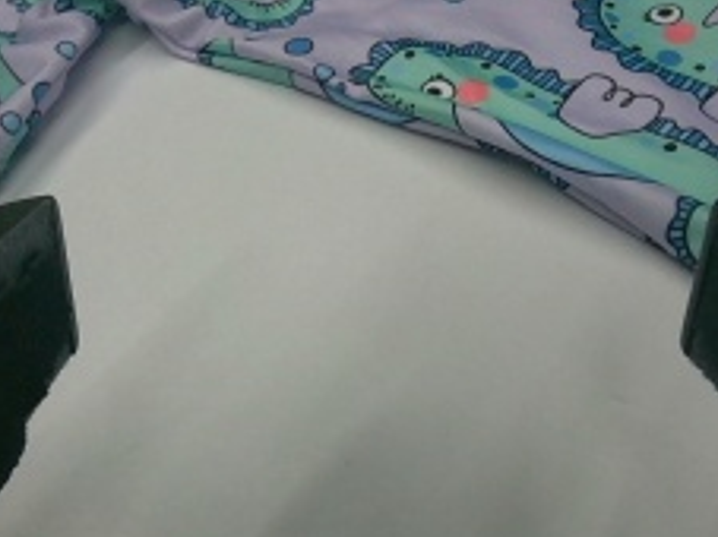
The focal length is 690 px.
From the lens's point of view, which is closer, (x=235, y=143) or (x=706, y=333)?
(x=706, y=333)

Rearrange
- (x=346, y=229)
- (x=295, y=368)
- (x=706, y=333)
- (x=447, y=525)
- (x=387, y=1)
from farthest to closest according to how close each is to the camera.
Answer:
(x=387, y=1)
(x=346, y=229)
(x=295, y=368)
(x=447, y=525)
(x=706, y=333)

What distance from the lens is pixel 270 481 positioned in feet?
0.413

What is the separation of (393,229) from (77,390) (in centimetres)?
7.8

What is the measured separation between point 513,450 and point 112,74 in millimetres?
165

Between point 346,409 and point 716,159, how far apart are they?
0.101 m

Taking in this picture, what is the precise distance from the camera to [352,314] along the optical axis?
0.146 metres

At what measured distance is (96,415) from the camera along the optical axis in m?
0.138

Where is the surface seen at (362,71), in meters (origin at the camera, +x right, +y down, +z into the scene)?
(0.001, -0.054, 0.188)

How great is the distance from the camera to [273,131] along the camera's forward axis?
7.29 inches

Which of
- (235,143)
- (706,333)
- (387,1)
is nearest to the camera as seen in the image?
(706,333)

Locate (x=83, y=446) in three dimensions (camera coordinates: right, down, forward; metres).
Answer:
(-0.055, 0.035, 0.134)

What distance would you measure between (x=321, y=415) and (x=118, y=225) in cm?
7.6

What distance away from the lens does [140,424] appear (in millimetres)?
136

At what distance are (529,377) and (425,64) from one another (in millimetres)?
95

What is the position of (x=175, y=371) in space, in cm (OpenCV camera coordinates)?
(-3.8, 2.1, 14.2)

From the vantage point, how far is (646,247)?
0.149 m

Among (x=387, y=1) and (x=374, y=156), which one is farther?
(x=387, y=1)

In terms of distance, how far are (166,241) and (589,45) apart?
12.4cm

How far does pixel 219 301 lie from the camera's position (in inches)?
5.99

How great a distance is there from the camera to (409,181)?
0.168 meters

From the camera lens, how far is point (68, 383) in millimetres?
143

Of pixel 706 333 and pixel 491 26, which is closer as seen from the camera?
pixel 706 333
